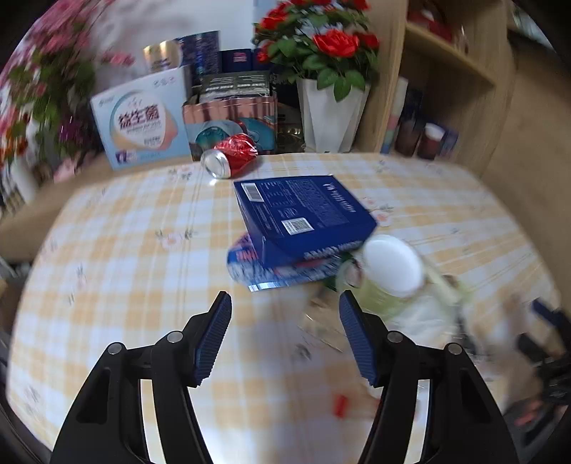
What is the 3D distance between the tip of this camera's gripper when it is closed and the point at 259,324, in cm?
9.4

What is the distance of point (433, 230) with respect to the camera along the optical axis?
307 millimetres

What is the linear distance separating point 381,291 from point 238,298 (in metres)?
0.143

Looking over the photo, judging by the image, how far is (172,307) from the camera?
0.208 metres

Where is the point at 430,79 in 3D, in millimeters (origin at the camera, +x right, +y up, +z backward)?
(588, 637, -559)

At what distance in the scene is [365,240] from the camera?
0.776ft

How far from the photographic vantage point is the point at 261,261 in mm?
218

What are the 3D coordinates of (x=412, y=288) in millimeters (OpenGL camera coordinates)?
(117, -47, -172)

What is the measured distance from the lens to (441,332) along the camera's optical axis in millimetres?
191

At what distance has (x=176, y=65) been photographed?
0.394 metres

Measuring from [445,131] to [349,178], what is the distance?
521 millimetres

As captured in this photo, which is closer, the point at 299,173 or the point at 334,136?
the point at 299,173

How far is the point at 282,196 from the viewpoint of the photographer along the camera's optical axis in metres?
0.257

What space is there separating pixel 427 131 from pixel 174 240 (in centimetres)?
69.4

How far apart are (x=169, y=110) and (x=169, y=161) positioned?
13.4 centimetres

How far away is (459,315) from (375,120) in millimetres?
443

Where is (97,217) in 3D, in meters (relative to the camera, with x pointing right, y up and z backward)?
(-0.348, 0.036, -0.298)

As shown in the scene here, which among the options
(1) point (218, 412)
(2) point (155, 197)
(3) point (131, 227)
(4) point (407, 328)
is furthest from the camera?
(2) point (155, 197)

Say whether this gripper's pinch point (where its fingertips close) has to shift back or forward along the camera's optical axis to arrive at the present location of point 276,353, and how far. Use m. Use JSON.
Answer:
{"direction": "forward", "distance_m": 0.055}

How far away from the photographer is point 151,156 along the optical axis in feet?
1.557

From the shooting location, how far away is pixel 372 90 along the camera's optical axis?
0.403 m

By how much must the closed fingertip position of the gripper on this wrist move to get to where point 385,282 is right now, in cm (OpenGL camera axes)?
(8.9, -0.4, -4.4)

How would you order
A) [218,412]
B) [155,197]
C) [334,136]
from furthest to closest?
[334,136] → [155,197] → [218,412]

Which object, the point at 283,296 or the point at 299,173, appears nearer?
the point at 283,296

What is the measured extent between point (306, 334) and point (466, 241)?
33.3 cm

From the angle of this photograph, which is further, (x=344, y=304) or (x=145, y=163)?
(x=145, y=163)

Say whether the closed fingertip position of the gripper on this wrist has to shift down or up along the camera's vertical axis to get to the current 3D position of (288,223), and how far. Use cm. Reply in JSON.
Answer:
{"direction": "up", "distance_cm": 4.9}
